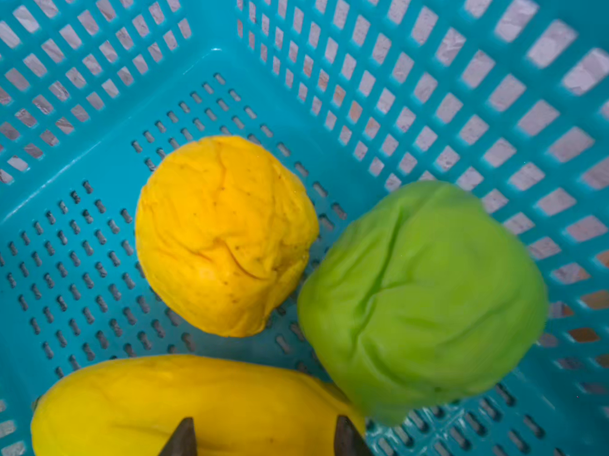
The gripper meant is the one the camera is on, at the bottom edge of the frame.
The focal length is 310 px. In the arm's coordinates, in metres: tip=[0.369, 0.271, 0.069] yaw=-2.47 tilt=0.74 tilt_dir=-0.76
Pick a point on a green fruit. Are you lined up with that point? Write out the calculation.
Green fruit: at (423, 296)
Going straight down, the gripper lands at: (258, 434)
Error right in the picture ≈ 0.048 m
Error up in the picture ≈ 0.037 m
Picture right, in the arm's axes = (cos(yaw), sin(yaw)) = (cos(-2.47), sin(-2.47)) = (-0.783, -0.622)
Picture up, in the arm's axes = (-sin(yaw), cos(yaw)) = (0.622, -0.783)
Move = error right * picture right + error up * picture up = 0.048 * (-0.783, -0.622) + 0.037 * (0.622, -0.783) = (-0.015, -0.059) m
New position = tip + move = (0.369, 0.271) + (-0.015, -0.059) = (0.354, 0.212) m
Length of the move = sqrt((-0.015)^2 + (-0.059)^2) = 0.061 m
Lined up (within 0.02 m)? 0.061 >= 0.02, so no
